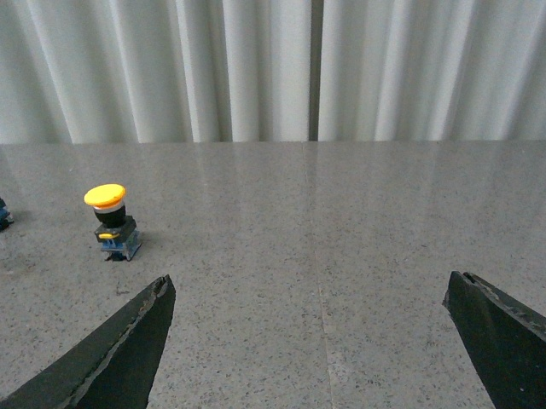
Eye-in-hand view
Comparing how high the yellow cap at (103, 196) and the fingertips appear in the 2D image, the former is higher.
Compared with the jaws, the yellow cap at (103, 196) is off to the left.
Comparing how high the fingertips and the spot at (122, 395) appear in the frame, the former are higher.
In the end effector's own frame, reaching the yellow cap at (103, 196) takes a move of 17.7 cm to the left, 8.8 cm down and 22.0 cm forward.
